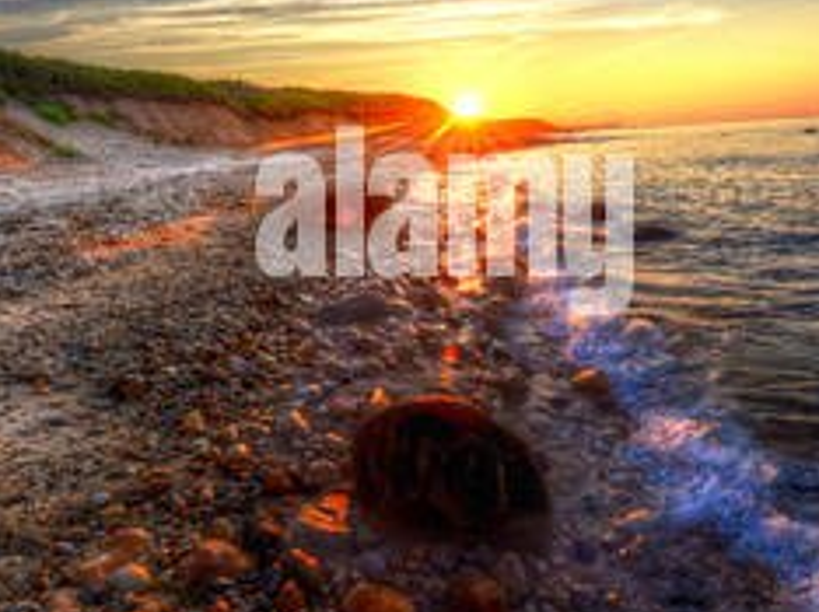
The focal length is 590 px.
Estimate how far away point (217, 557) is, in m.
3.01
